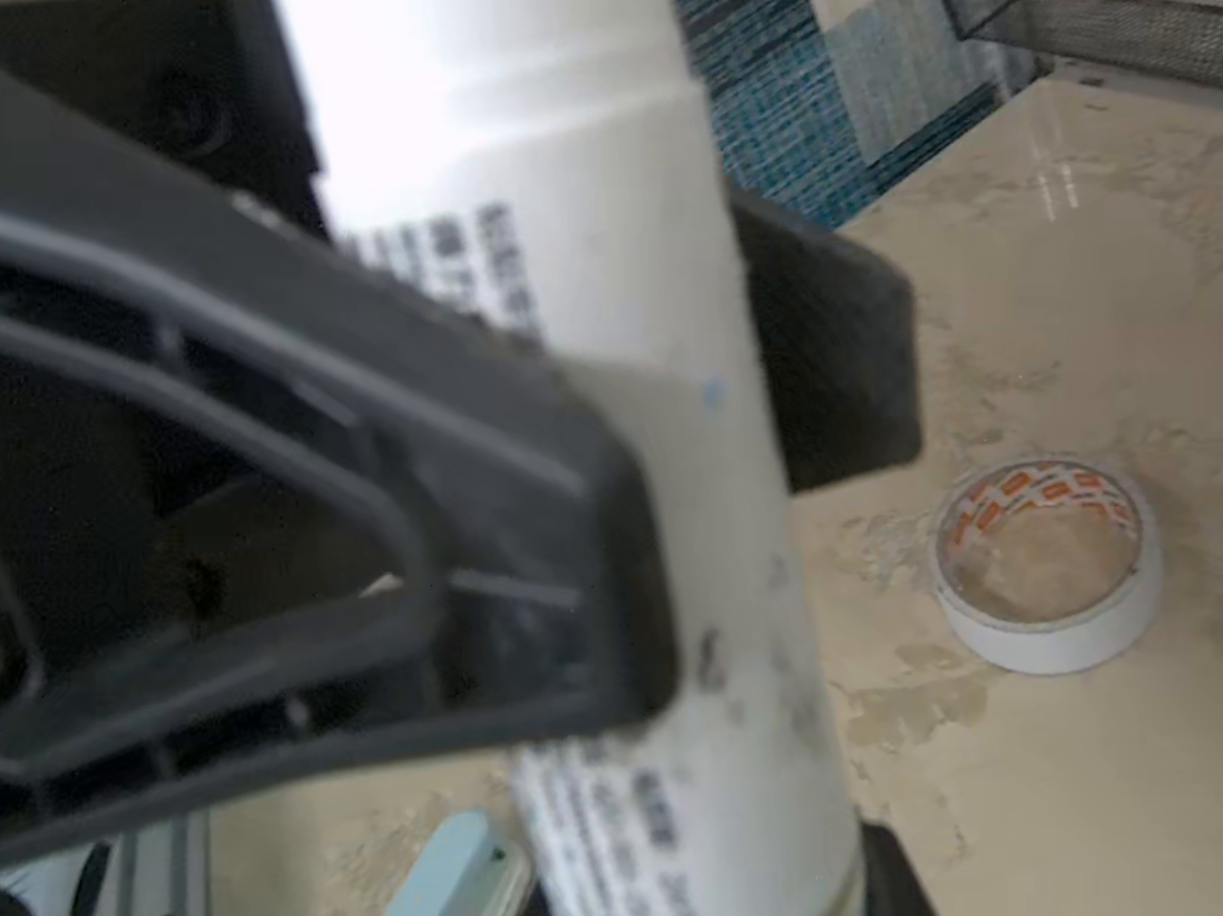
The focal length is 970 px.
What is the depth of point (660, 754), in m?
0.062
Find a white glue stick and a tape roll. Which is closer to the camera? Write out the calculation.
White glue stick: at (494, 20), depth ≈ 5.0 cm
Tape roll: at (1046, 562), depth ≈ 41.1 cm
Comparison: 5.0 < 41.1
Closer: white glue stick
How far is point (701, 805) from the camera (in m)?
0.063
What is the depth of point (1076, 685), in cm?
36.5
